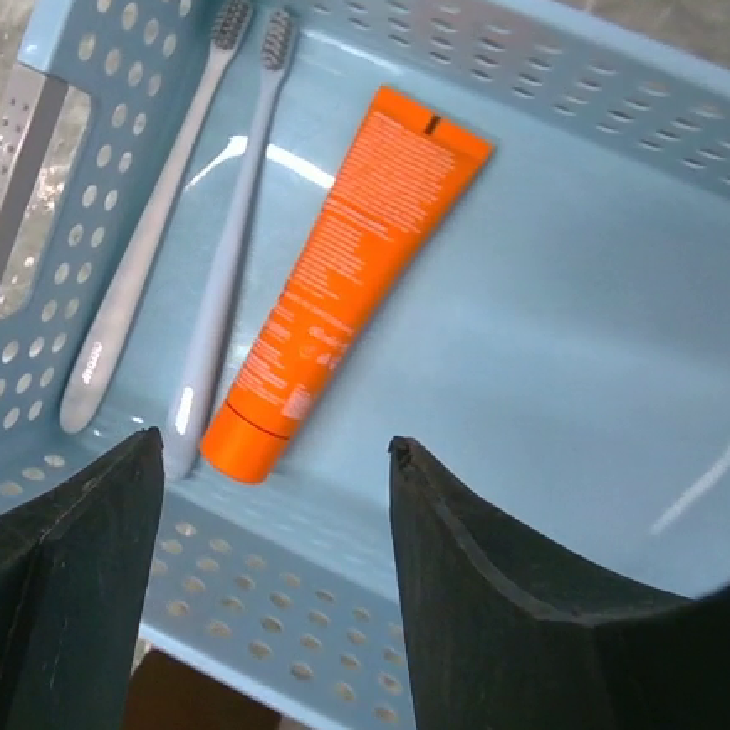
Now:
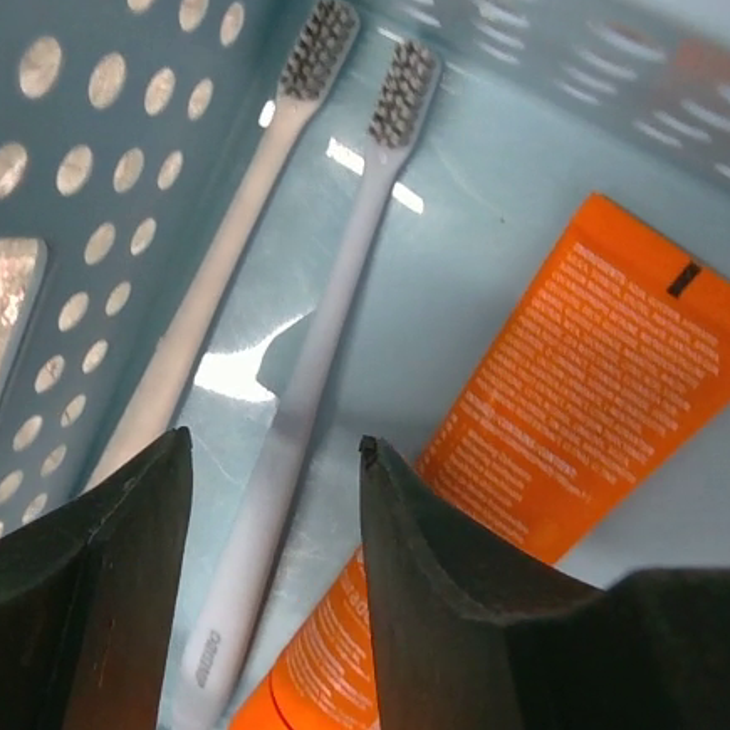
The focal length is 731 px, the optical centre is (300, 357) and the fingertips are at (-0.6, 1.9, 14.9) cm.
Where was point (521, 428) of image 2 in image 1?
[355, 210]
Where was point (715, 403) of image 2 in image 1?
[456, 185]
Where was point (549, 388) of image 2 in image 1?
[368, 188]
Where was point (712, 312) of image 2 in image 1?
[448, 140]
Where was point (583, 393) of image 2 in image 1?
[386, 188]
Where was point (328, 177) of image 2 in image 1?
[241, 94]
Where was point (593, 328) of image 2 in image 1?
[388, 154]
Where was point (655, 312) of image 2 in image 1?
[419, 143]
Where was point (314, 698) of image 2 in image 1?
[253, 390]
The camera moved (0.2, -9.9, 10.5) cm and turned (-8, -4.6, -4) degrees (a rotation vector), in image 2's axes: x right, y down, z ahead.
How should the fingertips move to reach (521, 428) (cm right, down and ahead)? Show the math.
In image 1: (355, 210)
Lens distortion: small
With the camera's turn undone = (355, 210) rotated by (8, 4.6, 4) degrees = (432, 105)
Parallax in y = 105 - 428 = -323 px
Pixels from centre = 105 - 357 = -252 px
Depth = (focal length · move down - pixels from centre · move ahead) / parallax = (731 · (-9.9) - (-252) · 10.5) / (-323) = (-7236.9 - (-2646)) / (-323) = -4590.9 / (-323) = 14.2 cm
Right of the camera = (x - centre x) · depth / focal length = (521 - 300) · 14.2 / 731 = 4.3 cm
Down from the camera = (y - centre y) · depth / focal length = (428 - 357) · 14.2 / 731 = 1.4 cm
From the fingertips = (right, down, depth) - fingertips = (4.3, 1.4, 14.2) - (-0.6, 1.9, 14.9) = (4.9, -0.5, -0.7) cm
Is that point where the fingertips would close? maybe
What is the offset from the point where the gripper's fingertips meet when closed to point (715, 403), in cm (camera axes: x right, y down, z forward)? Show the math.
In image 1: (456, 185)
Lens distortion: small
With the camera's turn undone = (456, 185) rotated by (8, 4.6, 4) degrees = (543, 82)
Parallax in y = 82 - 403 = -321 px
Pixels from centre = 82 - 357 = -275 px
Depth = (focal length · move down - pixels from centre · move ahead) / parallax = (731 · (-9.9) - (-275) · 10.5) / (-321) = (-7236.9 - (-2887.5)) / (-321) = -4349.4 / (-321) = 13.5 cm
Right of the camera = (x - centre x) · depth / focal length = (715 - 300) · 13.5 / 731 = 7.7 cm
Down from the camera = (y - centre y) · depth / focal length = (403 - 357) · 13.5 / 731 = 0.8 cm
From the fingertips = (right, down, depth) - fingertips = (7.7, 0.8, 13.5) - (-0.6, 1.9, 14.9) = (8.3, -1.1, -1.4) cm
Is that point where the fingertips would close? no
